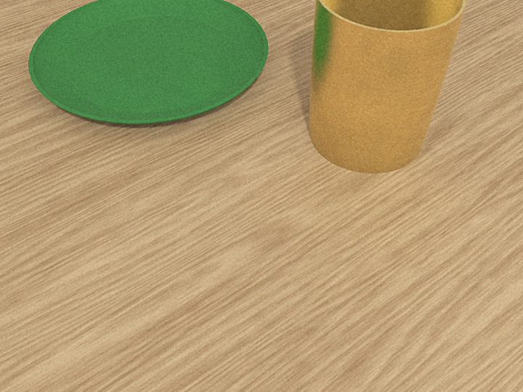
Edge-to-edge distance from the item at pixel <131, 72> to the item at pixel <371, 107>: 56 millimeters
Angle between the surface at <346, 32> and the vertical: 0°
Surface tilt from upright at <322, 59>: 1°
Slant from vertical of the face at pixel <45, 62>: 65°
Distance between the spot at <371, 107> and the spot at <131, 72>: 234 millimeters
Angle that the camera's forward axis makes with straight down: 44°
